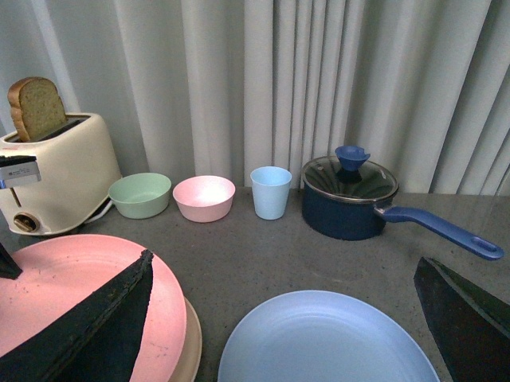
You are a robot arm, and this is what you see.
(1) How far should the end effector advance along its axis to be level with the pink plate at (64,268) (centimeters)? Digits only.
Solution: 21
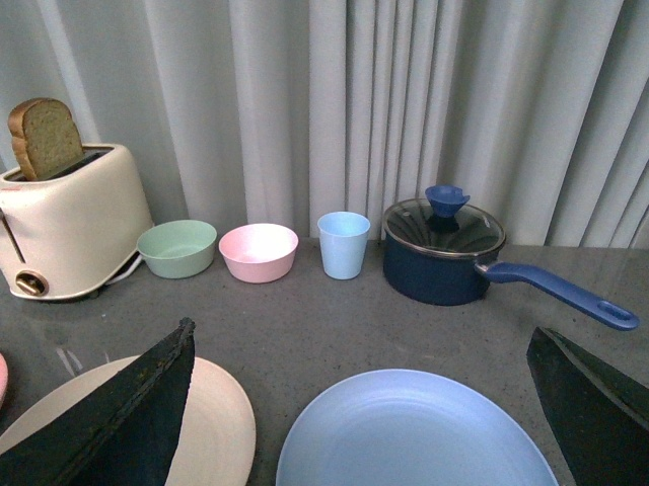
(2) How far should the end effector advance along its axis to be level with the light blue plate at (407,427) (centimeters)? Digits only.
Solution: 17
